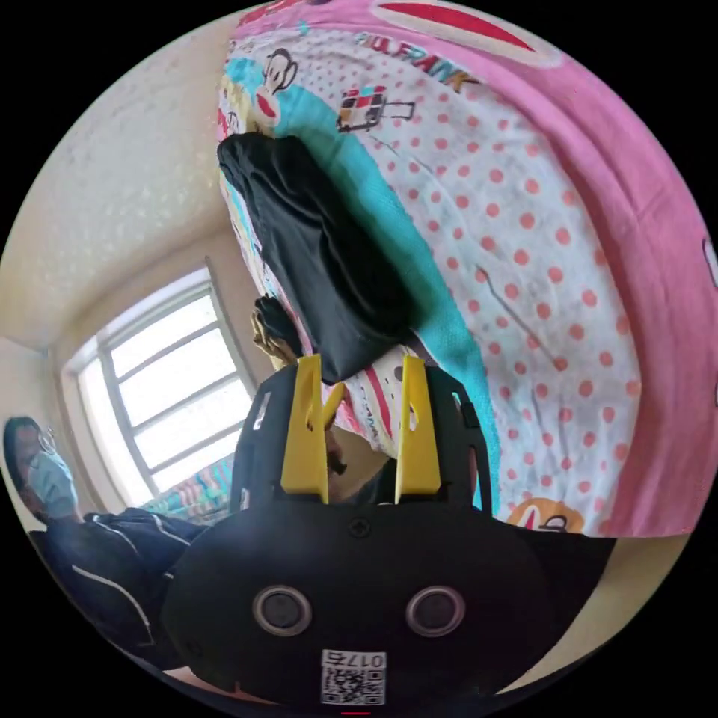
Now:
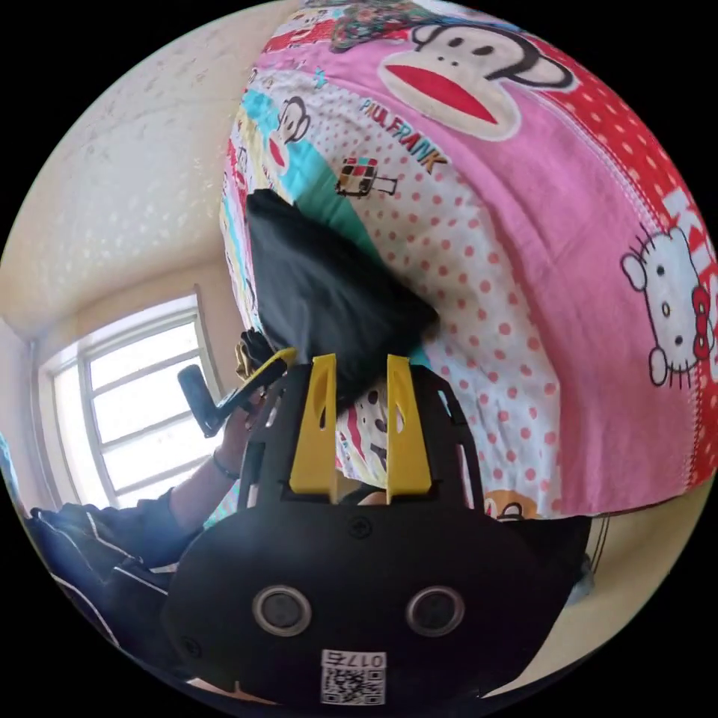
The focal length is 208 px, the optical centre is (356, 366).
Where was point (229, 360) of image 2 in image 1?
[248, 328]
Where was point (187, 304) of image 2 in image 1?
[200, 277]
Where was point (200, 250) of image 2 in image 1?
[206, 223]
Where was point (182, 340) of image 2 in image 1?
[200, 313]
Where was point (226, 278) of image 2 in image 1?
[236, 245]
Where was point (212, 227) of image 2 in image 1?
[215, 196]
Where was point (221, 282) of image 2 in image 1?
[232, 251]
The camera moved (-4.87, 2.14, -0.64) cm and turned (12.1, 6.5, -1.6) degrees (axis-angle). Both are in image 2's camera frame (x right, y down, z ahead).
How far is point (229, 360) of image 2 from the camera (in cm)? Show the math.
Match in image 1: (248, 328)
Lens distortion: too large to triangulate
Depth by eye ≈ 150.5 cm
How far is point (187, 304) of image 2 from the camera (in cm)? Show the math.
Match in image 1: (200, 277)
Lens distortion: too large to triangulate
Depth by eye ≈ 153.0 cm
